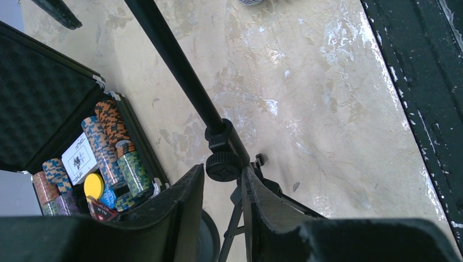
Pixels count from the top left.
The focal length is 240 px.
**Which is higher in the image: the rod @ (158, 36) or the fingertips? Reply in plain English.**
In the image, the rod @ (158, 36) appears higher than the fingertips.

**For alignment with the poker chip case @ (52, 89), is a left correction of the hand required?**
yes

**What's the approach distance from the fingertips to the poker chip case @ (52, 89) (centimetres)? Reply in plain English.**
The along-axis distance from the fingertips to the poker chip case @ (52, 89) works out to 23.7 cm.

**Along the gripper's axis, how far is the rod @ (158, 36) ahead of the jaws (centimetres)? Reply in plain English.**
In the gripper's forward direction, the gap from the tips to the rod @ (158, 36) measures 2.0 cm.

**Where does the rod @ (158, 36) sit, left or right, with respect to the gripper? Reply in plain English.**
With respect to the fingers, the rod @ (158, 36) is located on the left.

